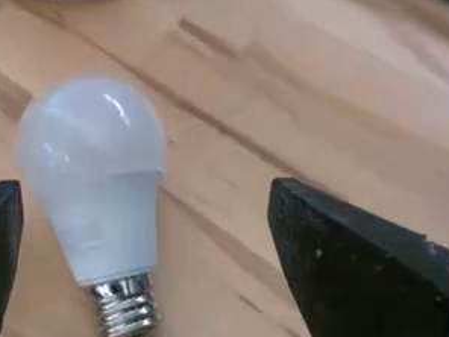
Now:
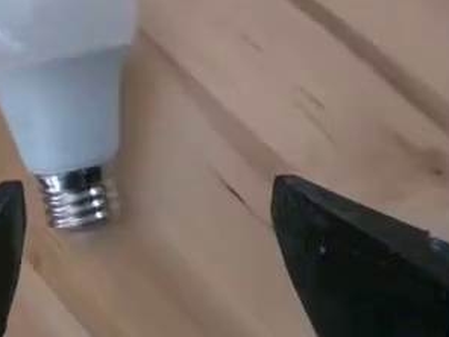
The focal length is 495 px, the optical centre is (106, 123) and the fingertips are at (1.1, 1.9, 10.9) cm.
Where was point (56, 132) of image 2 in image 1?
[107, 241]
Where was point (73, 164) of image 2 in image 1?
[121, 272]
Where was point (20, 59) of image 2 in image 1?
[81, 177]
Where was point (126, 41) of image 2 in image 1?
[159, 169]
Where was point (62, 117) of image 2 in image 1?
[112, 228]
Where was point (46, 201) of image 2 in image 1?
[99, 311]
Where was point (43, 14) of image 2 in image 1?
[100, 143]
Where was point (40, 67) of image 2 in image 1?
[95, 184]
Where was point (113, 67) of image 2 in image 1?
[150, 192]
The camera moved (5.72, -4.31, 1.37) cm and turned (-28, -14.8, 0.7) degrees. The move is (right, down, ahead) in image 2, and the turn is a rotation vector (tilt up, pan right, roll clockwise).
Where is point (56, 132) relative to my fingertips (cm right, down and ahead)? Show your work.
Same point in image 1: (107, 241)
Lens distortion: small
With the camera's turn undone = (107, 241) rotated by (28, 14.8, -0.7) degrees = (241, -8)
Shift in x = 241 − 56 = 185 px
Pixels from centre = 241 − 106 = 135 px
Depth = (focal length × move right − pixels from centre × move ahead) ÷ shift = (495 × 5.72 − 135 × 1.37) ÷ 185 = (2831.4 − 184.95) ÷ 185 = 2646.45 ÷ 185 = 14.3 cm
Right of the camera = (x − centre x) × depth ÷ focal length = (56 − 106) × 14.3 ÷ 495 = -1.4 cm
Down from the camera = (y − centre y) × depth ÷ focal length = (132 − 123) × 14.3 ÷ 495 = 0.3 cm
Offset = (right, down, depth) − fingertips = (-1.4, 0.3, 14.3) − (1.1, 1.9, 10.9) = (-2.5, -1.6, 3.4) cm
Would closing now pinch that exact spot? no
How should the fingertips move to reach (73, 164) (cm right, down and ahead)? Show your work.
Same point in image 1: (121, 272)
Lens distortion: small
With the camera's turn undone = (121, 272) rotated by (28, 14.8, -0.7) degrees = (254, 23)
Shift in x = 254 − 73 = 181 px
Pixels from centre = 254 − 106 = 148 px
Depth = (focal length × move right − pixels from centre × move ahead) ÷ shift = (495 × 5.72 − 148 × 1.37) ÷ 181 = (2831.4 − 202.76) ÷ 181 = 2628.64 ÷ 181 = 14.5 cm
Right of the camera = (x − centre x) × depth ÷ focal length = (73 − 106) × 14.5 ÷ 495 = -1.0 cm
Down from the camera = (y − centre y) × depth ÷ focal length = (164 − 123) × 14.5 ÷ 495 = 1.2 cm
Offset = (right, down, depth) − fingertips = (-1.0, 1.2, 14.5) − (1.1, 1.9, 10.9) = (-2.1, -0.7, 3.6) cm
Would closing now pinch that exact spot? no
